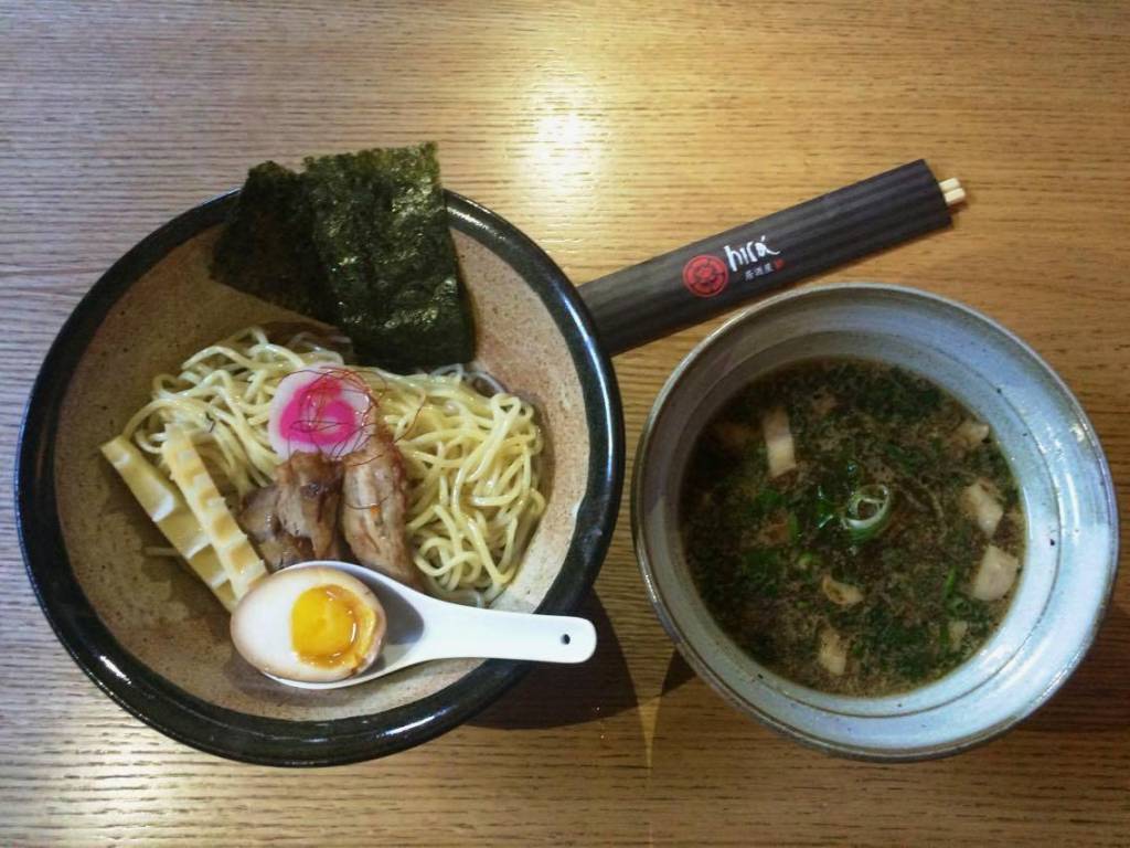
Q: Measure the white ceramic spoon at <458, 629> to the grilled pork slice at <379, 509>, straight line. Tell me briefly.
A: Straight-line distance, the white ceramic spoon at <458, 629> to the grilled pork slice at <379, 509>: 2.5 inches.
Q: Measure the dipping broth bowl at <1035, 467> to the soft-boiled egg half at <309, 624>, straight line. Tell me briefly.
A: Straight-line distance, the dipping broth bowl at <1035, 467> to the soft-boiled egg half at <309, 624>: 11.3 inches.
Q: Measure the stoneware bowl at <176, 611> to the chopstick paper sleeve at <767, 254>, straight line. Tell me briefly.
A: Straight-line distance, the stoneware bowl at <176, 611> to the chopstick paper sleeve at <767, 254>: 11.6 inches.
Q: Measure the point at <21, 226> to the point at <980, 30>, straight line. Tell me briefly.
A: Straight-line distance, the point at <21, 226> to the point at <980, 30>: 18.3 inches.
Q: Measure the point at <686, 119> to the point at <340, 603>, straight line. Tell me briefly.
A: Straight-line distance, the point at <686, 119> to the point at <340, 603>: 11.2 inches.
